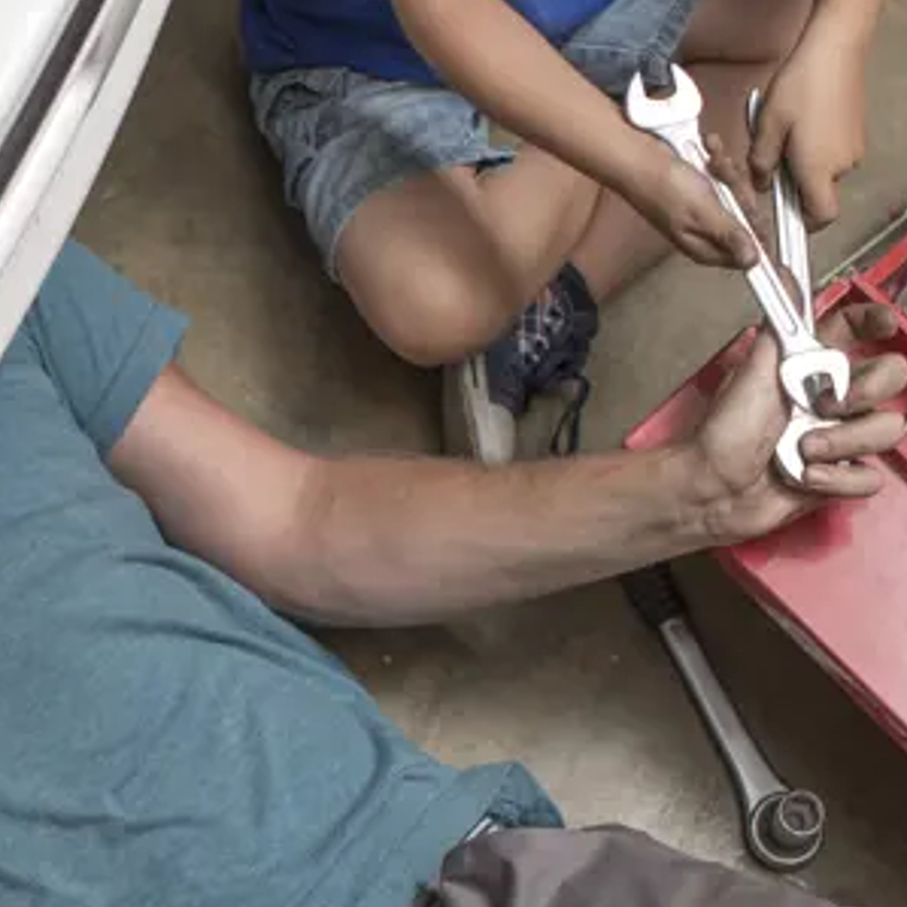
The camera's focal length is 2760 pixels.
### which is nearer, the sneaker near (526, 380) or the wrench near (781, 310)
wrench

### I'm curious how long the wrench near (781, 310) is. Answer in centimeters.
22.6

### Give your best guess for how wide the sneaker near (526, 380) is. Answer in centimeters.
7.6

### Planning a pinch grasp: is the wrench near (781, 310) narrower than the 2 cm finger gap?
No.

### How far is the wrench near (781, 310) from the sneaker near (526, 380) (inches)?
11.0

